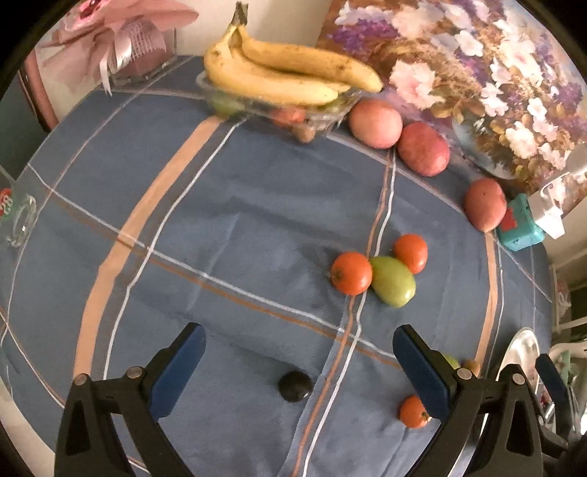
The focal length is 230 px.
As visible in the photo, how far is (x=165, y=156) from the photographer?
0.21 meters

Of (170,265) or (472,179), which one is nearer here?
(170,265)

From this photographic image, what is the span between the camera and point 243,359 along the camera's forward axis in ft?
0.54

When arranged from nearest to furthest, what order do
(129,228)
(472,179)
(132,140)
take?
(129,228), (132,140), (472,179)

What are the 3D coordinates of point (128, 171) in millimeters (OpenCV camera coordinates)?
(-194, -99, 193)

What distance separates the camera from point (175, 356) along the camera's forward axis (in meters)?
0.07

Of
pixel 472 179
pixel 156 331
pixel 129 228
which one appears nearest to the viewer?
pixel 156 331

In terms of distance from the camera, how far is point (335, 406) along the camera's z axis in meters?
0.16

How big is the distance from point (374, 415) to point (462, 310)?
16.1cm

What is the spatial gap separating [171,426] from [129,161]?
28.3 centimetres

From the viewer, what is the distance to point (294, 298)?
0.19 m

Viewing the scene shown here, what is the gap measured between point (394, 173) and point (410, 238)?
0.11 meters

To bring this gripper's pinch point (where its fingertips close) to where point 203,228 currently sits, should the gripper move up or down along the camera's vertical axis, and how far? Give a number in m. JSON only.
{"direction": "up", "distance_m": 0.060}

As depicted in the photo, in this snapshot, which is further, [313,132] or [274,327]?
[313,132]

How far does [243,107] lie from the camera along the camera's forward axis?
8.28 inches

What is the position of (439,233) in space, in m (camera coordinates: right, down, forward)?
(0.178, -0.029, 0.240)

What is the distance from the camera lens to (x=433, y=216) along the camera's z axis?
9.72 inches

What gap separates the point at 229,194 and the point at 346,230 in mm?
119

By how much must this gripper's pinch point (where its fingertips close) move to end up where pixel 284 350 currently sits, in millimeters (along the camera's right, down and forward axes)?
(-9, 41, 42)

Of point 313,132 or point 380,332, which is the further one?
point 313,132

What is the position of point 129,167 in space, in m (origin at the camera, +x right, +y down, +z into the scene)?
(-0.195, -0.105, 0.195)

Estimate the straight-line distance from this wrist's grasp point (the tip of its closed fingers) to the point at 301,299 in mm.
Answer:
57

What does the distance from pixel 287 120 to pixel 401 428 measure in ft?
1.13

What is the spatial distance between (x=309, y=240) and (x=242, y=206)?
2.78 inches

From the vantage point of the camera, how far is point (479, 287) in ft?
0.75

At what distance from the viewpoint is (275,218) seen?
0.21 m

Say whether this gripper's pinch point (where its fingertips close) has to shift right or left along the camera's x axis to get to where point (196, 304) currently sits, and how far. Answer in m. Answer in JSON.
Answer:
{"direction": "left", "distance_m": 0.082}
